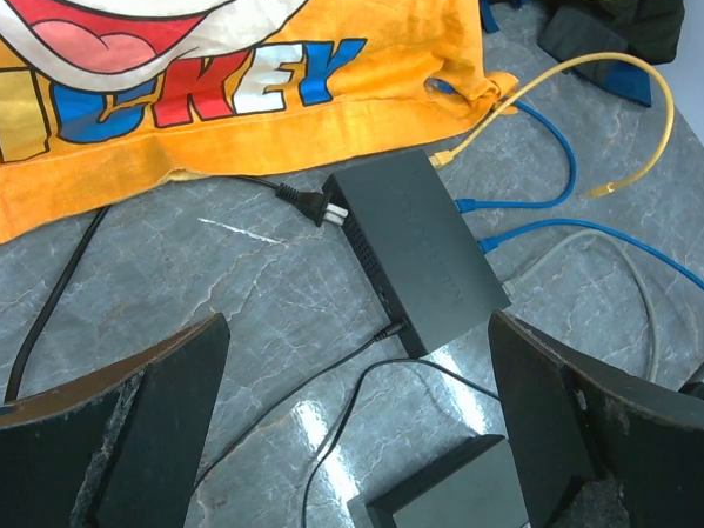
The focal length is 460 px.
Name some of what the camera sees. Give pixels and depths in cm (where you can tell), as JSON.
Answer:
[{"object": "plug", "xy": [441, 159], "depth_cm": 43.0}, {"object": "white-grey cable", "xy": [590, 233]}]

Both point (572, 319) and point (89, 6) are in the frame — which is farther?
point (572, 319)

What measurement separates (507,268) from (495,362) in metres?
0.308

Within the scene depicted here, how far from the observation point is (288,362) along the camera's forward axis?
31.9 centimetres

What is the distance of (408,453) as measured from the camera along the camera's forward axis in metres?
0.329

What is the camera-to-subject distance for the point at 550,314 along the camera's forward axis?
1.428 feet

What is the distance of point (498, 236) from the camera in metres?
0.427

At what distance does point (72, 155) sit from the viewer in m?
0.297

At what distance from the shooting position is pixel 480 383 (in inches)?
14.75

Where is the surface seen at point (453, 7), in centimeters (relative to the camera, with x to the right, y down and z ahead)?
(8.6, -21.8, 38.9)

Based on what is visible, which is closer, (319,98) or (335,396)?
(335,396)

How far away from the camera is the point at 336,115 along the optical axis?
382mm

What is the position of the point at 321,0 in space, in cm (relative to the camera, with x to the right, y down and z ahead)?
(-2.1, -18.0, 31.3)

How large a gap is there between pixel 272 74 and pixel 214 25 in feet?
0.222

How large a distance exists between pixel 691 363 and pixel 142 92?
0.587 metres

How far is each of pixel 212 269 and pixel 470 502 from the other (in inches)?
9.13

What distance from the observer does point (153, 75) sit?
0.915 feet

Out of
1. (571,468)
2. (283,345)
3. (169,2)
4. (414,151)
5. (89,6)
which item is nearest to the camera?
(571,468)
